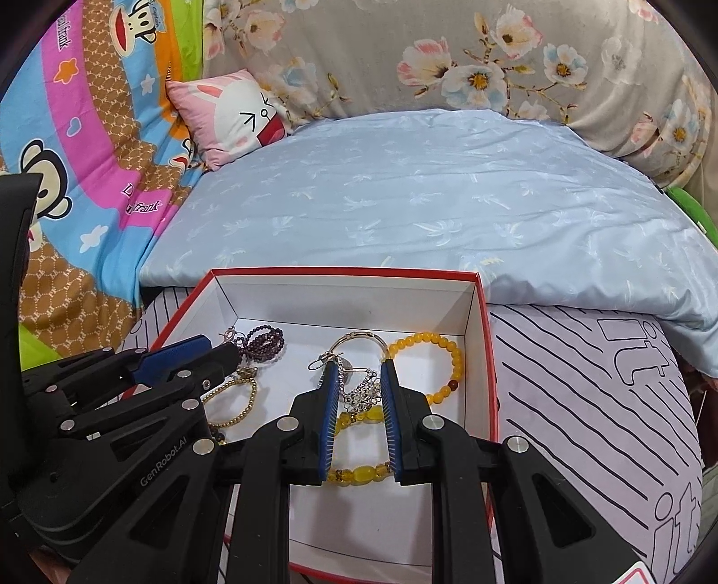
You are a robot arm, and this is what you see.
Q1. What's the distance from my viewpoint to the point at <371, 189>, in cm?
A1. ~36.8 cm

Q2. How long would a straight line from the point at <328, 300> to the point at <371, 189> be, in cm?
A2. ~21.7 cm

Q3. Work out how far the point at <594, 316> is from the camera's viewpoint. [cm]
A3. ~20.3 cm

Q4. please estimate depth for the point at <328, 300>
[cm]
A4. ~22.3 cm

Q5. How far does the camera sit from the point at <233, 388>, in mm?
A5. ~208 mm

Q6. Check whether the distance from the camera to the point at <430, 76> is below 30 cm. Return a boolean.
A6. False

